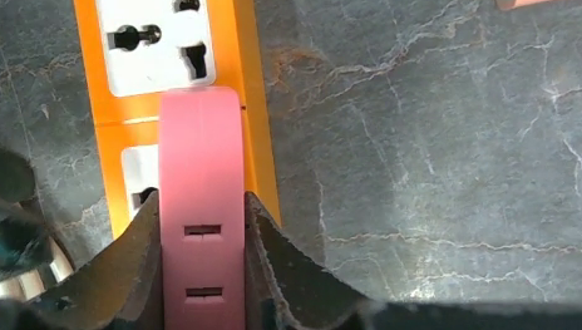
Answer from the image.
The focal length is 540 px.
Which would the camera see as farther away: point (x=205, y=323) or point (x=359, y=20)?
point (x=359, y=20)
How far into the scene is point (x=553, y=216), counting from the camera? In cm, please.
18.1 centimetres
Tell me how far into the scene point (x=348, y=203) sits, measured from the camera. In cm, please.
18.8 centimetres
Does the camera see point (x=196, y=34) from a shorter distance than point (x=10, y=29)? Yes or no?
yes
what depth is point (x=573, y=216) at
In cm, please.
18.0 centimetres
